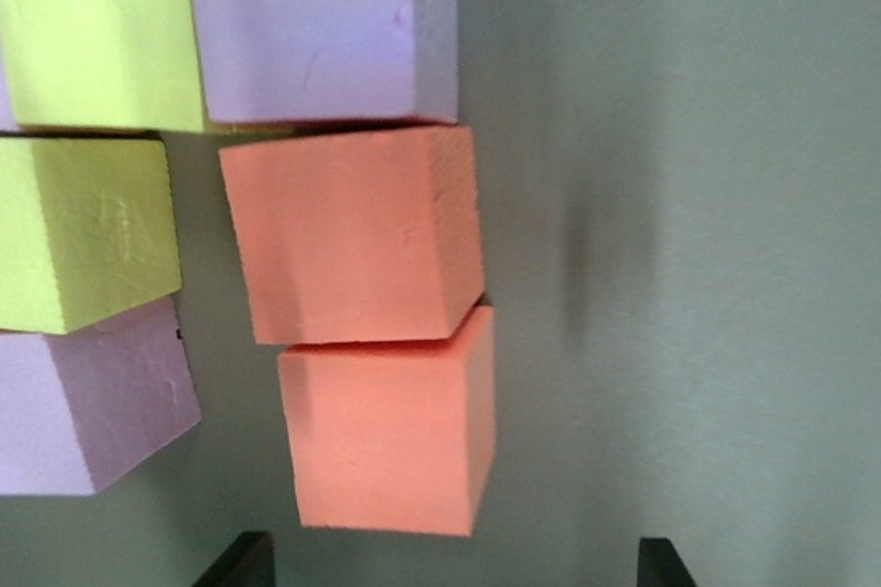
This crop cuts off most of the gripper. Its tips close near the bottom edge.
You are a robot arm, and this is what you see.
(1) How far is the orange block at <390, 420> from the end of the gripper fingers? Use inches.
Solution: 1.9 in
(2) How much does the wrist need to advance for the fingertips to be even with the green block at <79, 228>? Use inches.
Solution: 1.6 in
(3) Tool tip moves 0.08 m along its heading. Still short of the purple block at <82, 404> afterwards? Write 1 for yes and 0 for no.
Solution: 0
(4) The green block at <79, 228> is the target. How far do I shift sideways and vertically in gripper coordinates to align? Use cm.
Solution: 12.4 cm to the left, 9.3 cm up
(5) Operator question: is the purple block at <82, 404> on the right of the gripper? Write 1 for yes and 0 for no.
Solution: 0
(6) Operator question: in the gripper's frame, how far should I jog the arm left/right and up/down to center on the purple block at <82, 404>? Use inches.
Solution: 5.1 in to the left, 1.4 in up
